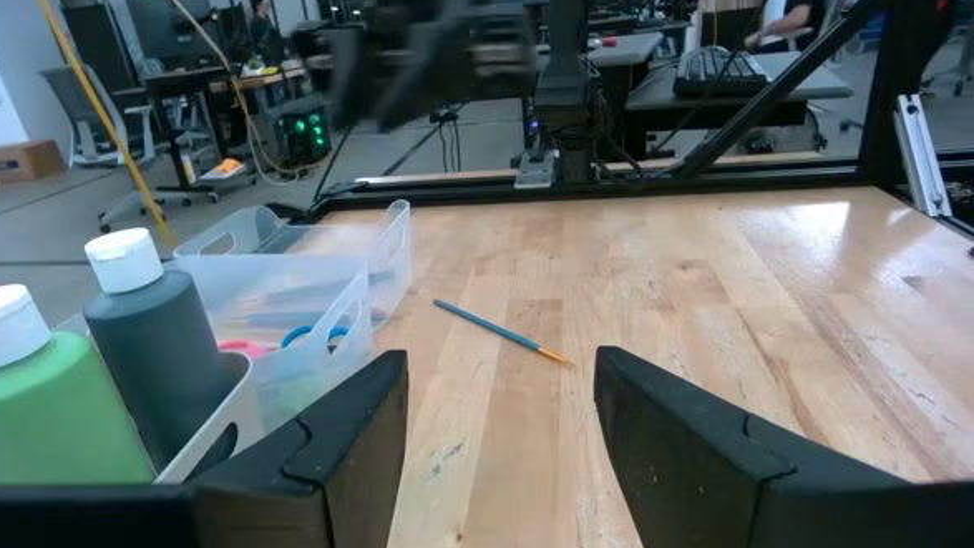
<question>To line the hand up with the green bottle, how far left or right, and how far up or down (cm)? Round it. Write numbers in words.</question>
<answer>sixteen centimetres to the left, six centimetres down</answer>
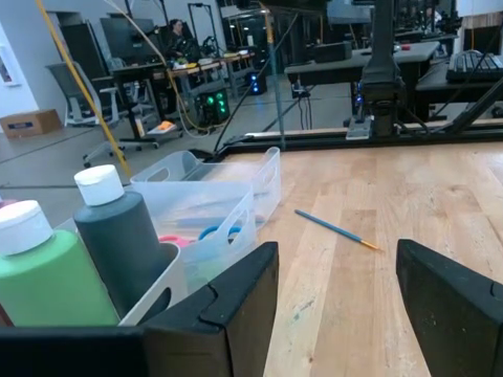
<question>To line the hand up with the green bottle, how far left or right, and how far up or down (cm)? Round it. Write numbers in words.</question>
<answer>sixteen centimetres to the left, six centimetres down</answer>
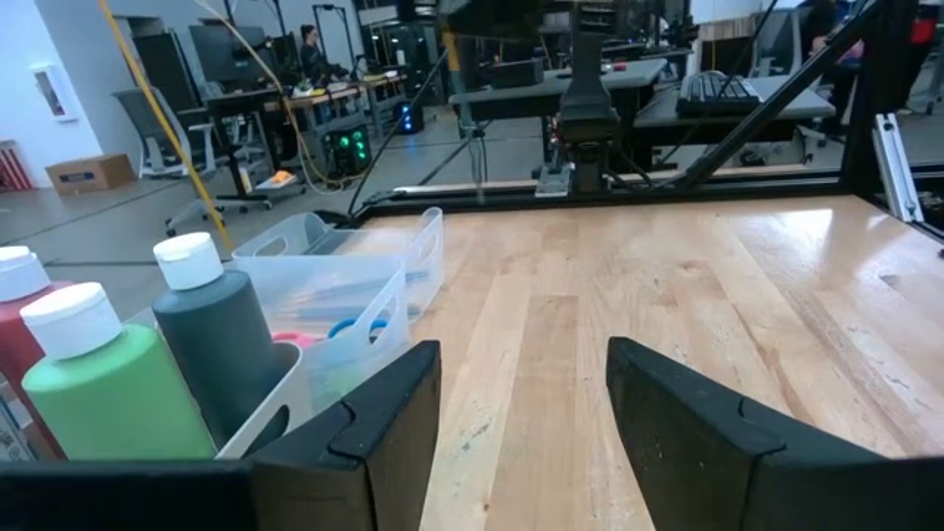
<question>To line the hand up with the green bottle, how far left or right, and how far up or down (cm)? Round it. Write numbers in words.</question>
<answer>sixteen centimetres to the left, six centimetres down</answer>
